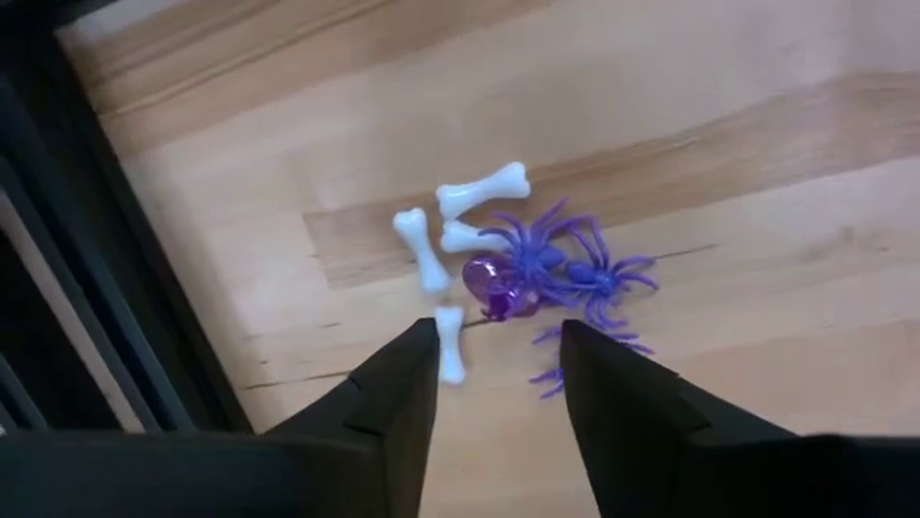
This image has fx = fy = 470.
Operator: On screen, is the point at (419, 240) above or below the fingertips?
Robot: The point at (419, 240) appears above the fingertips in the photo.
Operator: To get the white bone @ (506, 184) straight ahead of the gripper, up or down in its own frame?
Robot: To aim directly at the white bone @ (506, 184), the end effector must shift, in its own frame, up.
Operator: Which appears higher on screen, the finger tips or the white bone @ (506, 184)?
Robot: The white bone @ (506, 184) is higher in the frame.
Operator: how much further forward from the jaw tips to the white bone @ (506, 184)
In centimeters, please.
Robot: In the gripper's forward direction, the gap from the tips to the white bone @ (506, 184) measures 2.5 cm.
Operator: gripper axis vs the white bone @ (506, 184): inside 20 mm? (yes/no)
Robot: No
